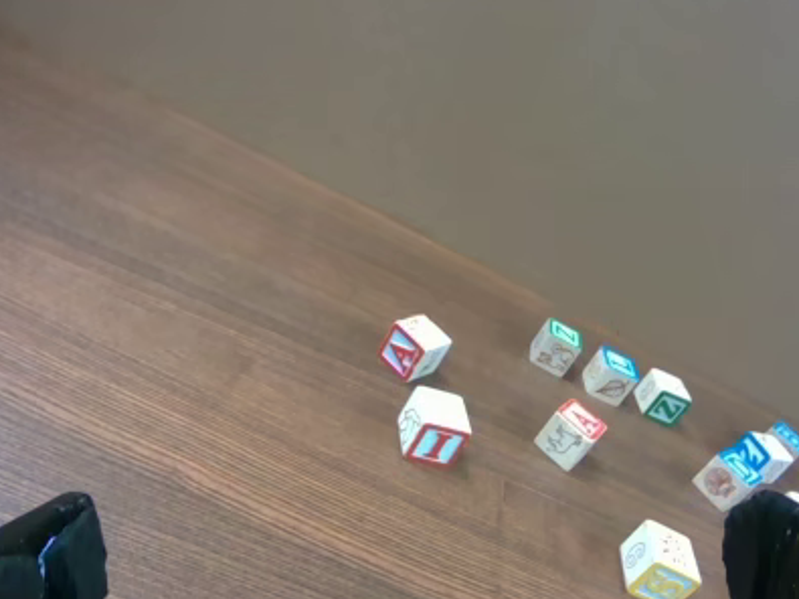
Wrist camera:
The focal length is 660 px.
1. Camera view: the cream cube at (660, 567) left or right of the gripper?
right
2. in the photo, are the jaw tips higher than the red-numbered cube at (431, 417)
no
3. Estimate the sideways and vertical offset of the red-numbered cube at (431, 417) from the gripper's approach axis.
right: 0.3 centimetres / down: 14.3 centimetres
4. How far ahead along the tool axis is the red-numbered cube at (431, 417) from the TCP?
around 21.9 centimetres
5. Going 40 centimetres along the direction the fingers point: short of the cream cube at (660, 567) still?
no
